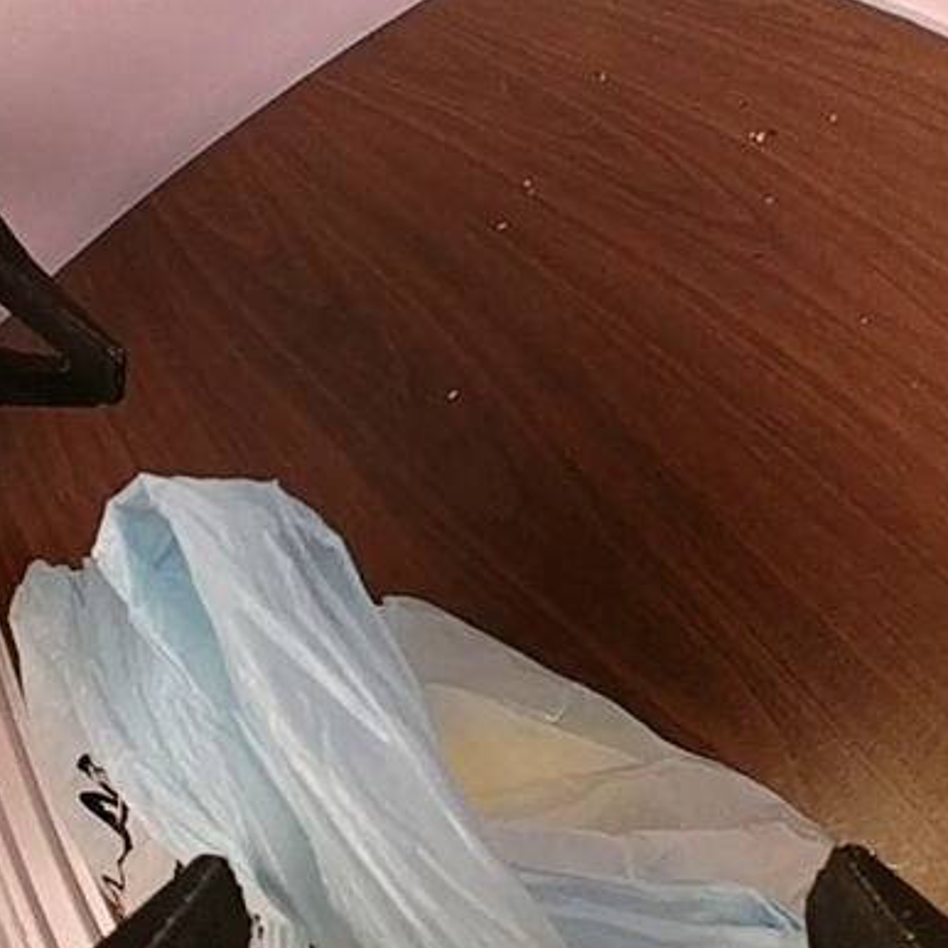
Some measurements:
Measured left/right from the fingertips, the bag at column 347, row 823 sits 3.0cm to the left.
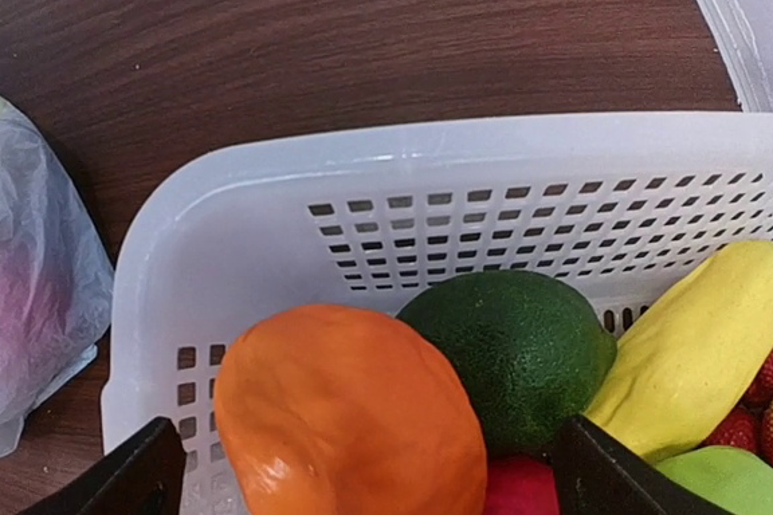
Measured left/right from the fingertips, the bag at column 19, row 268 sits 15.9cm to the left.
